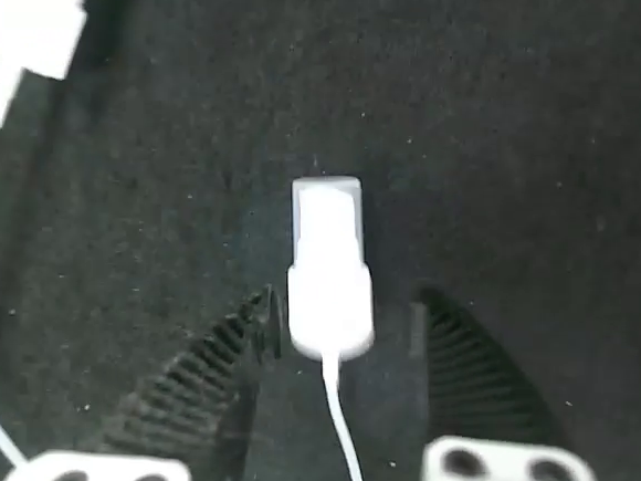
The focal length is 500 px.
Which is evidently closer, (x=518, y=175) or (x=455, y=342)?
(x=455, y=342)

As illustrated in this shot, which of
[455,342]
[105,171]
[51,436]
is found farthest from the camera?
[51,436]

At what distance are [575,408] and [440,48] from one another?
12.0 cm

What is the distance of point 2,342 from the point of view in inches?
5.90

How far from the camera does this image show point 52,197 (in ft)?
0.446

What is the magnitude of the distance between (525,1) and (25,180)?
0.136 m

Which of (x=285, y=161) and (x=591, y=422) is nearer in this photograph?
(x=285, y=161)

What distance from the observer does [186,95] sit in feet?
0.420

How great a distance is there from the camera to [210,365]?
0.103m

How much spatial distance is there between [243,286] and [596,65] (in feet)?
0.362

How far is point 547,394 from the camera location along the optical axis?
0.160 meters

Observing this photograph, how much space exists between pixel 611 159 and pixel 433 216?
0.161 feet

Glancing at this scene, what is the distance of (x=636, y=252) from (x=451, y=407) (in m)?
0.089

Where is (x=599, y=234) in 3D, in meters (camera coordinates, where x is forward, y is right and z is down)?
(0.143, 0.079, -0.002)

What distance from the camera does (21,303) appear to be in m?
0.146

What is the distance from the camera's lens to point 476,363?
0.339 ft

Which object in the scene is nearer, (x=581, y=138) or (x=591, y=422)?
(x=581, y=138)

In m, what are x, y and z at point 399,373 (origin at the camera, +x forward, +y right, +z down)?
(0.157, 0.025, 0.041)

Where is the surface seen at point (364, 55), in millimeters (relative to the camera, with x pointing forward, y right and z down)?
(126, 11, -46)

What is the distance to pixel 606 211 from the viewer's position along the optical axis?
141 mm

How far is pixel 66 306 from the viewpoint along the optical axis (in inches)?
5.78

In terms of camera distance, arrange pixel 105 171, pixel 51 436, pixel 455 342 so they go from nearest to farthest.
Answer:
pixel 455 342 < pixel 105 171 < pixel 51 436
